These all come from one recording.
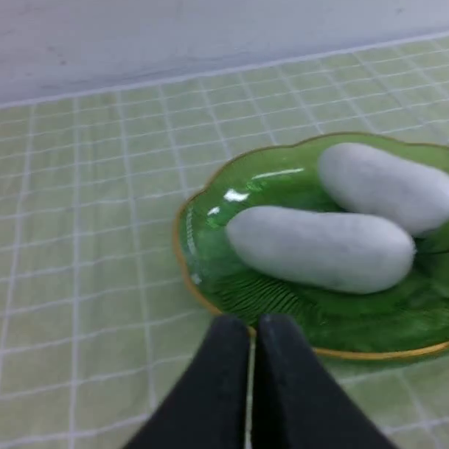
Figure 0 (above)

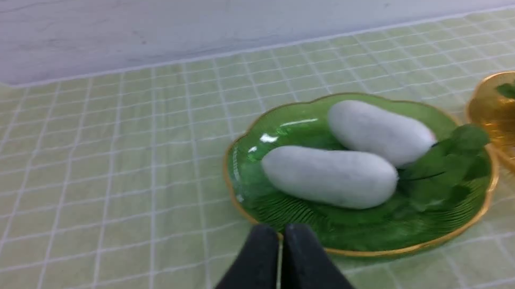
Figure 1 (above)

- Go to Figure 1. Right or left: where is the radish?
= right
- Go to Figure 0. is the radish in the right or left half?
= right
